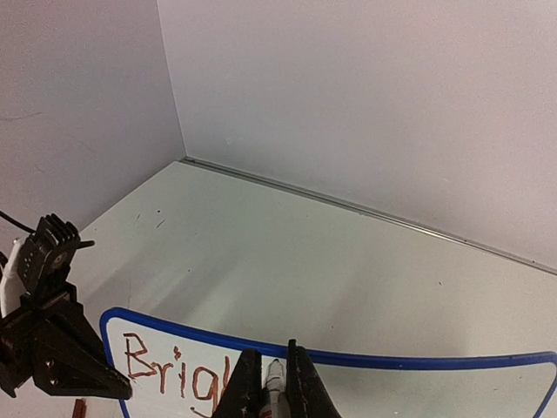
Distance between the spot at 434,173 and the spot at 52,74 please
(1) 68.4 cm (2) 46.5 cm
(1)
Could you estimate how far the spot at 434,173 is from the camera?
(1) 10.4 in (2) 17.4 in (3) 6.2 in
(2)
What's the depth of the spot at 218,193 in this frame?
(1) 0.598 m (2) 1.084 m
(1)
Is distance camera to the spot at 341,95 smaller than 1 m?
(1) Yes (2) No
(1)
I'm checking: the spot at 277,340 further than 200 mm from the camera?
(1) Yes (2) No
(1)
